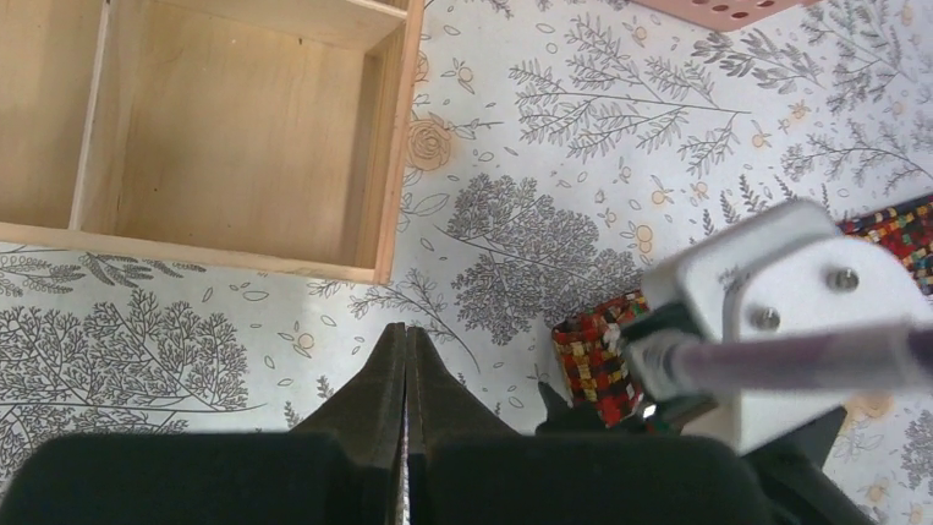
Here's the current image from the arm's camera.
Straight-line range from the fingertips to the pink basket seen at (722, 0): 275 millimeters.
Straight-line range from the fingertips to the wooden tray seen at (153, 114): 162 millimeters.
